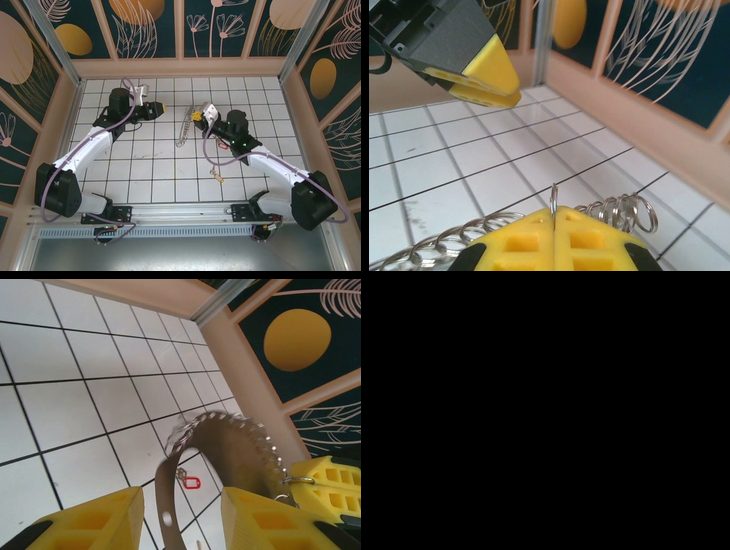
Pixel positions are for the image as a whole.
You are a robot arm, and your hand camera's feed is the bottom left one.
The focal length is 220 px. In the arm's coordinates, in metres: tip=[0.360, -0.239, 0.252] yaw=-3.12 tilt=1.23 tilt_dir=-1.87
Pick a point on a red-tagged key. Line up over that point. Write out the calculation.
Red-tagged key: pixel (192, 482)
Where the gripper would land: (28, 546)
Offset right in the picture ≈ 0.246 m
Offset up in the picture ≈ 0.133 m
Picture right, in the arm's axes = (cos(yaw), sin(yaw)) = (cos(-3.12), sin(-3.12)) = (-1.000, -0.022)
Picture up, in the arm's axes = (-sin(yaw), cos(yaw)) = (0.022, -1.000)
Move = offset right * picture right + offset up * picture up = 0.246 * (-1.000, -0.022) + 0.133 * (0.022, -1.000) = (-0.243, -0.138) m
New position = tip + move = (0.360, -0.239) + (-0.243, -0.138) = (0.117, -0.377) m
Distance to move = sqrt((-0.243)^2 + (-0.138)^2) = 0.279 m
Lined up before the move (within 0.02 m)? 0.279 >= 0.02, so no
